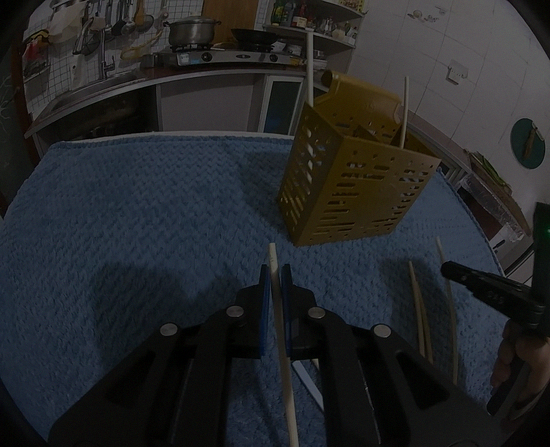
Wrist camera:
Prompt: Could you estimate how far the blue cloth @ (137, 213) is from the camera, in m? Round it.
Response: 0.21

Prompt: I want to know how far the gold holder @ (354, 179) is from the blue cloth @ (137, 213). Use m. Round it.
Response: 0.23

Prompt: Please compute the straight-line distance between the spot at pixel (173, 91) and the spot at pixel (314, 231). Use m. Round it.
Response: 0.94

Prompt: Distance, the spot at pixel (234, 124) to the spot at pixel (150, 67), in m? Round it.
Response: 0.66

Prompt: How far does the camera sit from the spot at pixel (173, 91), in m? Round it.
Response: 0.75

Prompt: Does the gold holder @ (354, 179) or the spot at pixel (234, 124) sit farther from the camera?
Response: spot at pixel (234, 124)

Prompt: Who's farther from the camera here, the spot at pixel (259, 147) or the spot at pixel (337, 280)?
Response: spot at pixel (259, 147)

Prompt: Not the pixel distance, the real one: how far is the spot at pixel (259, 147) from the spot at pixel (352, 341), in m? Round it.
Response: 0.33

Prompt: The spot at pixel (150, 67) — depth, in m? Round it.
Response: 0.83

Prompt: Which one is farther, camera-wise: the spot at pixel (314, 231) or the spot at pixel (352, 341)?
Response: spot at pixel (314, 231)

